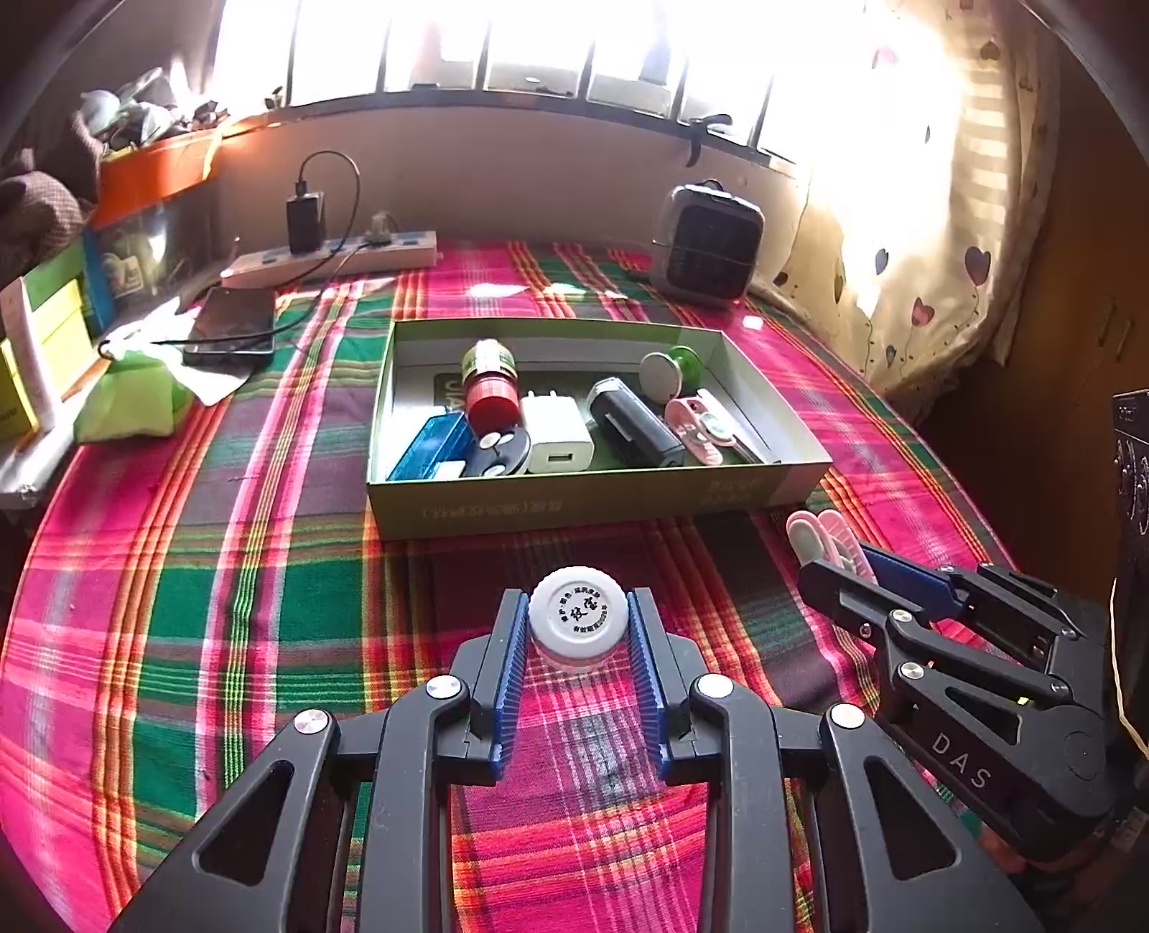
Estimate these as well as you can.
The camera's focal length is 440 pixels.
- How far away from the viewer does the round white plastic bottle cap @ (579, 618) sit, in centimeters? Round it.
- ~11cm
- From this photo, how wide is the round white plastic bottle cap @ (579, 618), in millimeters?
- ~26mm
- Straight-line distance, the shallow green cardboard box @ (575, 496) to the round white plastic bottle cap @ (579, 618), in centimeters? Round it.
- ~8cm
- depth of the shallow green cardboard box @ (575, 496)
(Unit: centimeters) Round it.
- ~19cm
